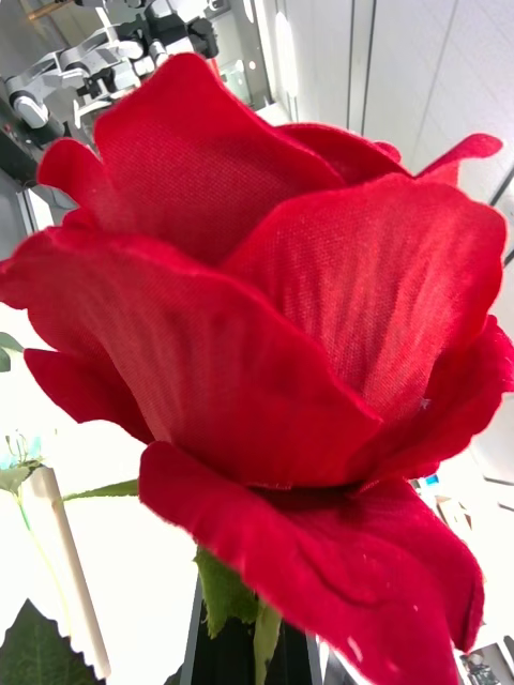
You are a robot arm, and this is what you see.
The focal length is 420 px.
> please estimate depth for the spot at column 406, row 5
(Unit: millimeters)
~2940 mm
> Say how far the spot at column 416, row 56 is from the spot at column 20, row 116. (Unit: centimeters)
~276.6 cm
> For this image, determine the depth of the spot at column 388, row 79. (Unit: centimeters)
~356.4 cm
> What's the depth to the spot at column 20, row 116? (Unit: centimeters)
~239.1 cm
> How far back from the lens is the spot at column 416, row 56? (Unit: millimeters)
~3088 mm
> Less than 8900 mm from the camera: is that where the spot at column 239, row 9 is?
yes
